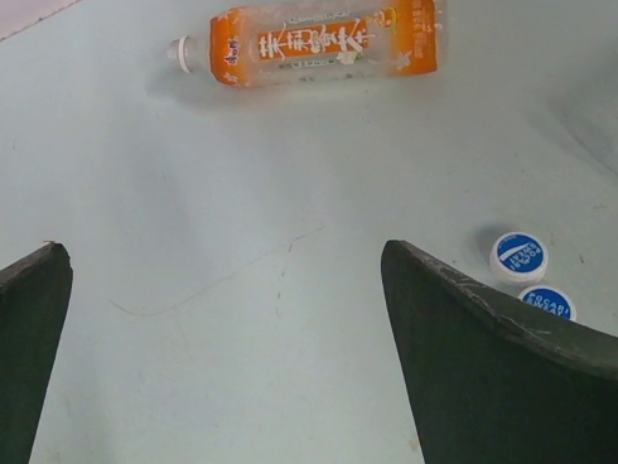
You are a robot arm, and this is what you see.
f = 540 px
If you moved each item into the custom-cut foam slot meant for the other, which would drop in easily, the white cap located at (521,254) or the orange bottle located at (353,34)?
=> the white cap
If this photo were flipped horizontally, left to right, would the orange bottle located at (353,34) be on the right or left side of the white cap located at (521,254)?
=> right
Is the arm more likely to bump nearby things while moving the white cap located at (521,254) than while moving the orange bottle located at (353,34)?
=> no
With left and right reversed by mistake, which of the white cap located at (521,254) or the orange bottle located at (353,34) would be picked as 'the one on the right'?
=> the orange bottle
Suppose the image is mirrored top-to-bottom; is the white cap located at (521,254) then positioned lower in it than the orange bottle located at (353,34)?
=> no
